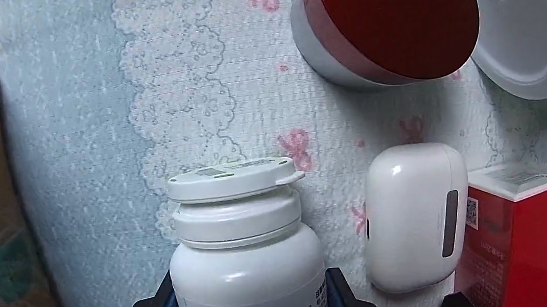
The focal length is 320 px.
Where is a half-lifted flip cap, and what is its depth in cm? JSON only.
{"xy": [235, 181], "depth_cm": 7.7}
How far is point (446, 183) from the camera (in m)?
0.094
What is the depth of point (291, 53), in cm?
9.9
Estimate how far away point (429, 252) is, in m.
0.100
